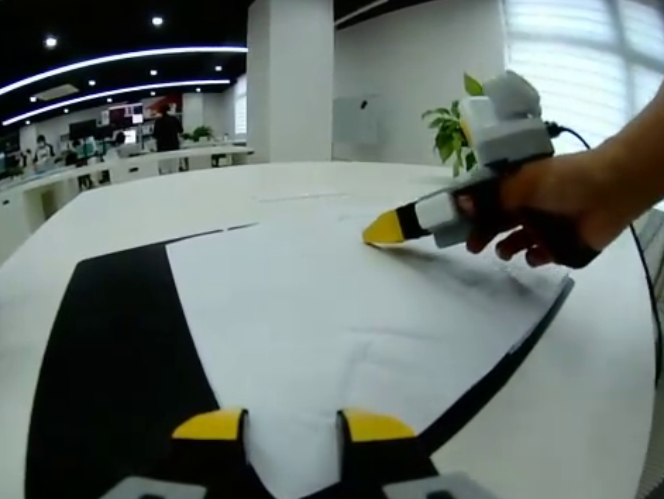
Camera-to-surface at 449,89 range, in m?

about 2.5 m

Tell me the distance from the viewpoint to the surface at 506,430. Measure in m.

about 0.1 m

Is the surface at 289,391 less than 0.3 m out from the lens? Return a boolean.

true

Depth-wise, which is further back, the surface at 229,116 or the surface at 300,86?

the surface at 229,116

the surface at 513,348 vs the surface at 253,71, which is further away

the surface at 253,71

